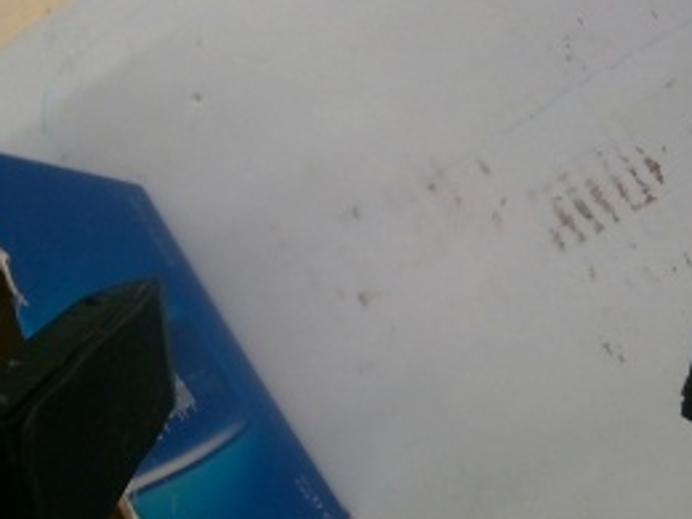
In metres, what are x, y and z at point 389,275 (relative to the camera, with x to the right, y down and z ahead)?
(0.026, 0.009, 0.342)

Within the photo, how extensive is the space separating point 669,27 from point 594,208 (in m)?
0.108

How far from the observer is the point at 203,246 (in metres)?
0.356

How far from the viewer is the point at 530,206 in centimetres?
32.9

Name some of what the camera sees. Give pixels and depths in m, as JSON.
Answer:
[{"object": "sheet", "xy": [445, 211], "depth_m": 0.335}]

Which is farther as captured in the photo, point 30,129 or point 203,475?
point 30,129

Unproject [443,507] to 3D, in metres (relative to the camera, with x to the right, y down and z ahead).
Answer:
(0.059, 0.150, 0.346)

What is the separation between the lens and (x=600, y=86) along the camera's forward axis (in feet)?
1.050

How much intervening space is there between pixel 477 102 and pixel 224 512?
249mm

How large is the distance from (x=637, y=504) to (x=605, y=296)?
125mm

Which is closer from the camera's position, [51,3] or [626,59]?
[626,59]

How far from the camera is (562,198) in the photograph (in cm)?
32.6

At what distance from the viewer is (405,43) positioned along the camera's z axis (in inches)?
13.11

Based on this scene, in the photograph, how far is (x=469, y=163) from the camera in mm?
332

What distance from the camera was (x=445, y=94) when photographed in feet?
1.088

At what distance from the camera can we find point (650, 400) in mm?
326

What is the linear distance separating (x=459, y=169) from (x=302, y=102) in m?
0.100

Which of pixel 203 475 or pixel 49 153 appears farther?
pixel 49 153
